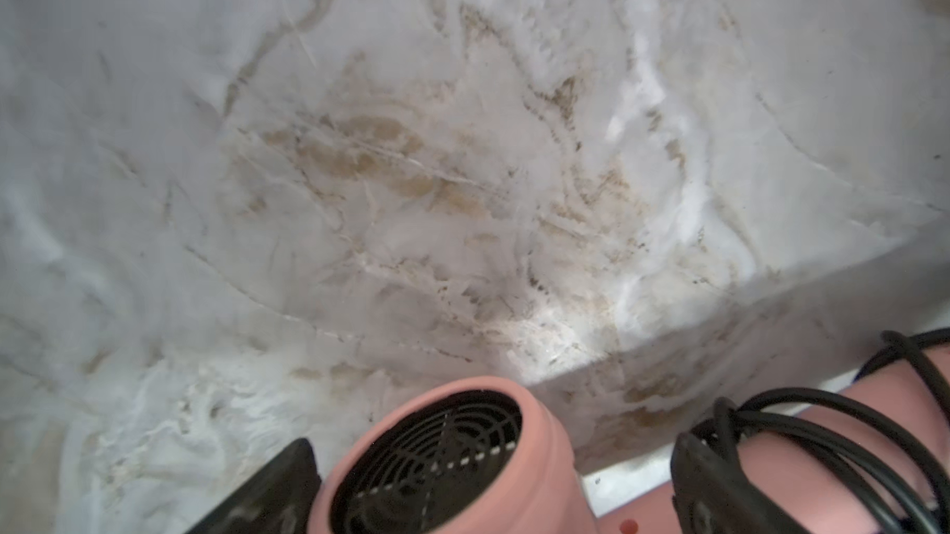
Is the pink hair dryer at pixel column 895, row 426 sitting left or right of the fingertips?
right

